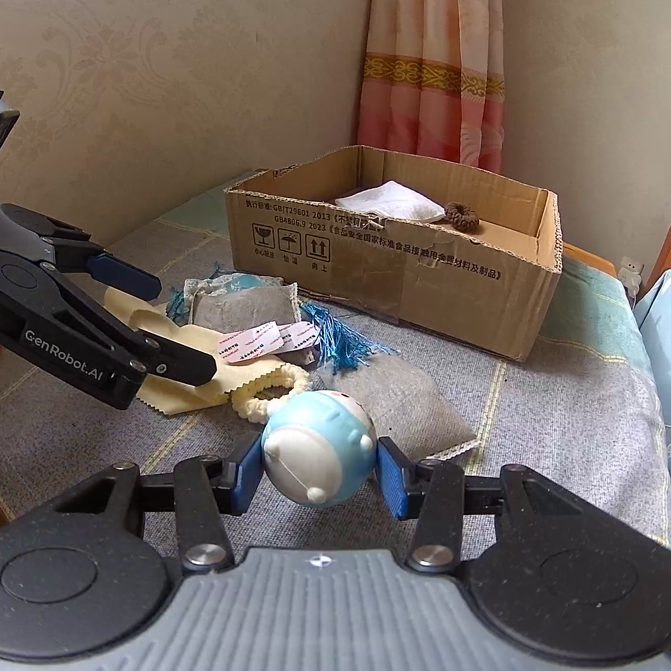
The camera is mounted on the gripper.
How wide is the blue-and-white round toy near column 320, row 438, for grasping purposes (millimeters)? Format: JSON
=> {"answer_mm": 42}
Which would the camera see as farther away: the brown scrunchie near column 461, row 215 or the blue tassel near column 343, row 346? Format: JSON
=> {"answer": "brown scrunchie"}
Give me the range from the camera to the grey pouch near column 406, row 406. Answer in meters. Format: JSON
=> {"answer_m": 0.199}
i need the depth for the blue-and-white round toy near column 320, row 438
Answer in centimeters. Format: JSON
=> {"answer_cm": 12.5}
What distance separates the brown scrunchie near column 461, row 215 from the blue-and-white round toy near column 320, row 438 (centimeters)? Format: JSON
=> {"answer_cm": 33.7}
